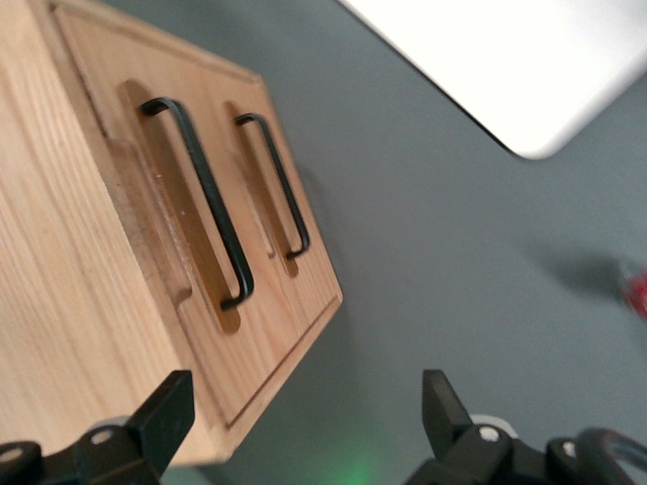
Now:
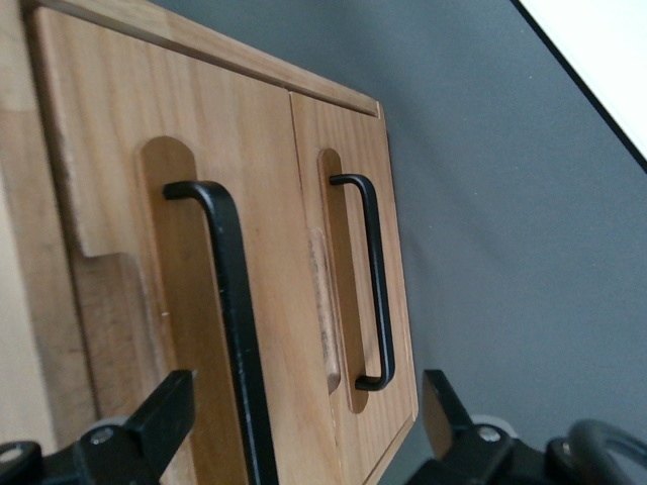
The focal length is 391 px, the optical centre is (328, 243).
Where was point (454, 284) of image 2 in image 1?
[343, 193]
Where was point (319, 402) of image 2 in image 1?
[264, 261]
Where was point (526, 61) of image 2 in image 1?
[348, 28]
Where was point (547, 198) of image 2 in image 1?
[385, 116]
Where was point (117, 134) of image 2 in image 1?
[109, 77]
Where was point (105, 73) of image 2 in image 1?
[95, 43]
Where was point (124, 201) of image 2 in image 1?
[121, 113]
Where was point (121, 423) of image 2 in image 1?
on the gripper
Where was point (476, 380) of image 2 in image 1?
[375, 258]
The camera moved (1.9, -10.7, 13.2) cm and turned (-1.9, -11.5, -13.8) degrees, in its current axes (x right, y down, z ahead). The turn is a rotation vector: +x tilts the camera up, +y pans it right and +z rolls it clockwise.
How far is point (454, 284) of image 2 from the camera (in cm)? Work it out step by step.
Same point in image 1: (343, 193)
Lens distortion: small
Without the rotation = (343, 193) rotated by (1.9, 11.5, 13.8) degrees = (436, 193)
Disparity in y = 193 - 284 = -91 px
Pixels from centre = 193 - 243 = -50 px
Depth = (focal length * move down - pixels from centre * move ahead) / disparity = (391 * (-10.7) - (-50) * 13.2) / (-91) = (-4183.7 - (-660)) / (-91) = -3523.7 / (-91) = 38.7 cm
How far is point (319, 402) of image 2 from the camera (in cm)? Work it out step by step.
Same point in image 1: (264, 261)
Lens distortion: small
Without the rotation = (264, 261) rotated by (1.9, 11.5, 13.8) degrees = (341, 242)
Disparity in y = 242 - 402 = -160 px
Pixels from centre = 242 - 243 = -1 px
Depth = (focal length * move down - pixels from centre * move ahead) / disparity = (391 * (-10.7) - (-1) * 13.2) / (-160) = (-4183.7 - (-13.2)) / (-160) = -4170.5 / (-160) = 26.1 cm
